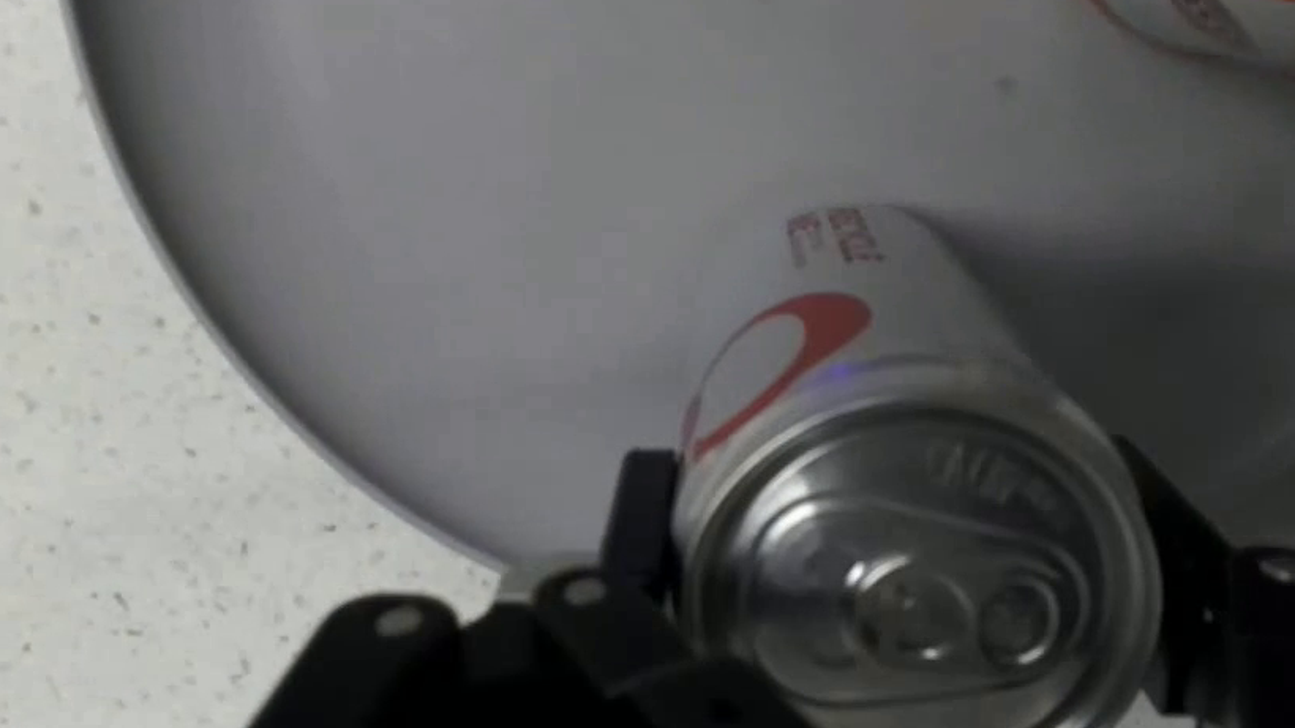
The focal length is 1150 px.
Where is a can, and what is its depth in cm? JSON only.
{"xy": [908, 517], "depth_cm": 13.7}
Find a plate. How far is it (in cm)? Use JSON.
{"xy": [480, 51], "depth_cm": 21.8}
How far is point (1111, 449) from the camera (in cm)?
13.7
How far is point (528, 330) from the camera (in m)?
0.24
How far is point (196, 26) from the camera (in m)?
0.22
